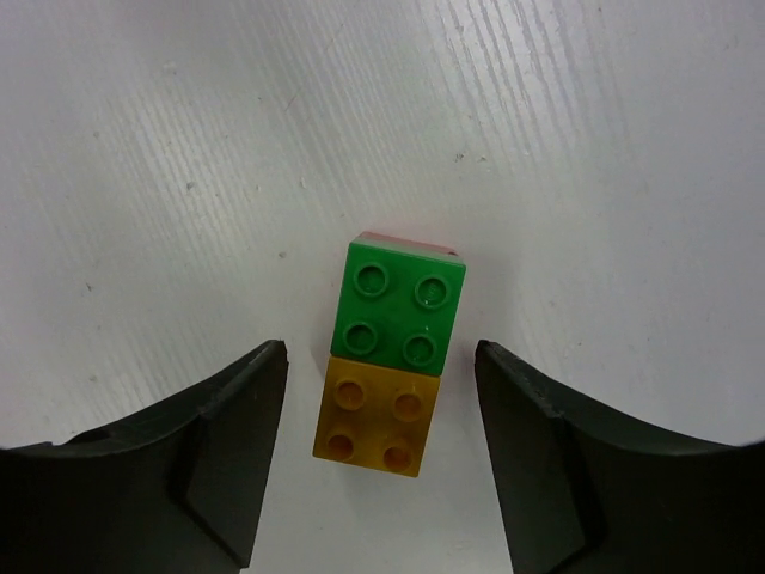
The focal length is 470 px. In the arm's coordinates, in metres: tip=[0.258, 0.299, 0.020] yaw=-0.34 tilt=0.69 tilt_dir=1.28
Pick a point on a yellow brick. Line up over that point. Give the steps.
Yellow brick: at (375, 415)
Where the gripper would land: (378, 350)
Error right in the image: about 0.000 m
Error up in the image: about -0.013 m
Image right, in the arm's axes = (cos(yaw), sin(yaw)) = (cos(-0.34), sin(-0.34)) = (0.943, -0.333)
Image up, in the arm's axes = (-sin(yaw), cos(yaw)) = (0.333, 0.943)
Move = error right * image right + error up * image up = 0.000 * (0.943, -0.333) + (-0.013) * (0.333, 0.943) = (-0.004, -0.012) m
Target = tip + move = (0.258, 0.299) + (-0.004, -0.012) = (0.254, 0.287) m
Distance to move = sqrt((-0.004)^2 + (-0.012)^2) = 0.013 m
Already lined up (within 0.02 m)? 0.013 < 0.02, so yes
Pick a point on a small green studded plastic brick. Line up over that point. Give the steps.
Small green studded plastic brick: at (402, 286)
Where the gripper would land: (378, 350)
Error right in the image: about 0.007 m
Error up in the image: about 0.024 m
Image right, in the arm's axes = (cos(yaw), sin(yaw)) = (cos(-0.34), sin(-0.34)) = (0.943, -0.333)
Image up, in the arm's axes = (-sin(yaw), cos(yaw)) = (0.333, 0.943)
Move = error right * image right + error up * image up = 0.007 * (0.943, -0.333) + 0.024 * (0.333, 0.943) = (0.015, 0.020) m
Target = tip + move = (0.258, 0.299) + (0.015, 0.020) = (0.273, 0.319) m
Distance to move = sqrt(0.015^2 + 0.020^2) = 0.025 m
Already lined up (within 0.02 m)? 0.025 >= 0.02, so no
